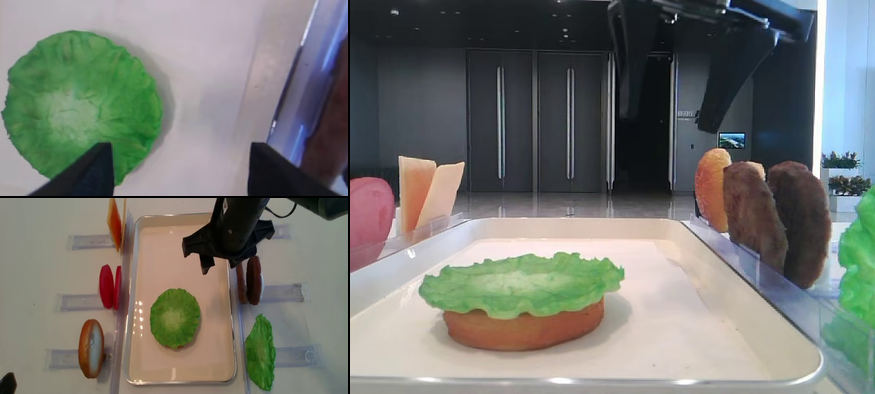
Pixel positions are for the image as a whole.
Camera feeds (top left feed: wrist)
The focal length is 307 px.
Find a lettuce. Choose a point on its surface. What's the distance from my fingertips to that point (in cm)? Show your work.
Where the fingertips would meet: at (180, 163), depth ≈ 12.2 cm
Lettuce: at (82, 103), depth ≈ 22.3 cm
Ahead = object depth − fingertip depth = 22.3 − 12.2 = 10.1 cm
Right of the fingertips ≈ -7.1 cm
Down from the fingertips ≈ -2.3 cm
Distance = √(ahead² + right² + down²) = √(10.1² + (-7.1)² + (-2.3)²) = 12.6 cm
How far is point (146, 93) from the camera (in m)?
0.215
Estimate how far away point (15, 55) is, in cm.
26.0
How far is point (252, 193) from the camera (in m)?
0.115
